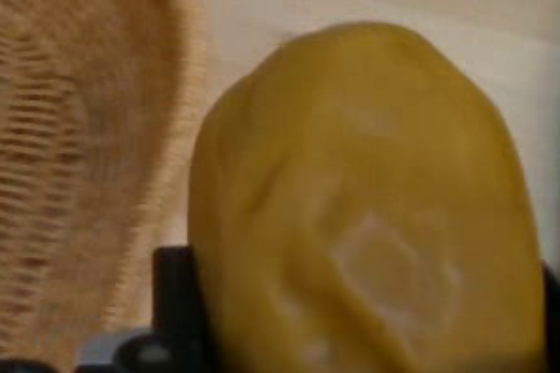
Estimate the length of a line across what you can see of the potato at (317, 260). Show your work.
Real span ~ 4.6 cm
Edges: (198, 272), (537, 239)
Span in pixels = sqrt((537 - 198)**2 + (272 - 239)**2) = 341 px
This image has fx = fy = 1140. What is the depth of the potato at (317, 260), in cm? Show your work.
Distance = focal length * real span / span in pixels = 1140 * 4.6 / 341 = 15.4 cm
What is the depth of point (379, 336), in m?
0.142
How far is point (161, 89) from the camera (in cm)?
41.4
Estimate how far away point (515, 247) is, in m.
0.154
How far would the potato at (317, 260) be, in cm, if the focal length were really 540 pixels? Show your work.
Distance = focal length * real span / span in pixels = 540 * 4.6 / 341 = 7.3 cm
